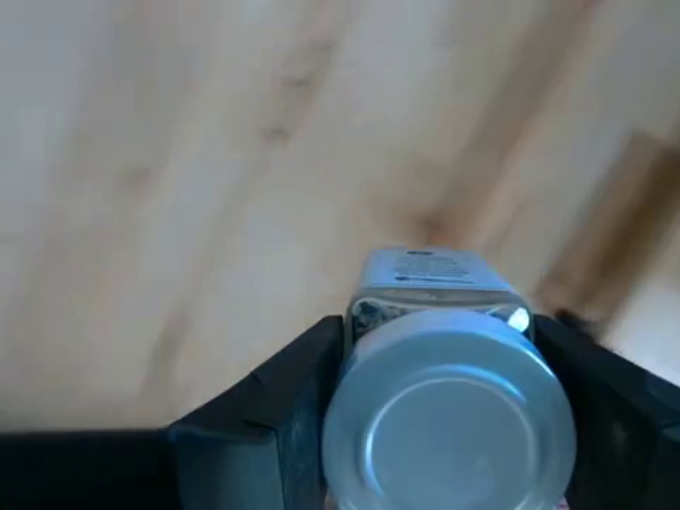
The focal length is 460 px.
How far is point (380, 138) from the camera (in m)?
0.24
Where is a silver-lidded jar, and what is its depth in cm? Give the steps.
Pixel: (451, 432)
Edge pixels: (342, 378), (556, 378)
Apparent span = 556 - 342 = 214 px
True span ≈ 3.4 cm
Depth = focal length * true span / apparent span = 460 * 3.4 / 214 = 7.3 cm
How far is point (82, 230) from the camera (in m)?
0.23
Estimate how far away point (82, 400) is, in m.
0.26
